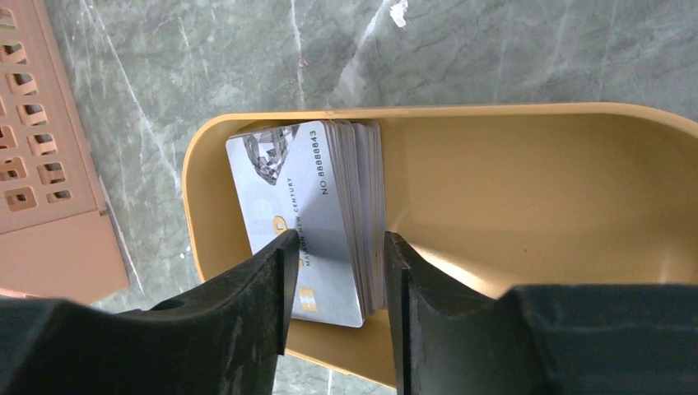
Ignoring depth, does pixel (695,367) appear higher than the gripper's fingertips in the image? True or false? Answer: False.
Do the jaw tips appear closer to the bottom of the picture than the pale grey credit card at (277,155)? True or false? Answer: True.
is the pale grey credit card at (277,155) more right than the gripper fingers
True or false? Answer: False.
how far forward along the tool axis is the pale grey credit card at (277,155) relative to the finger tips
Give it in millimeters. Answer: 21 mm.
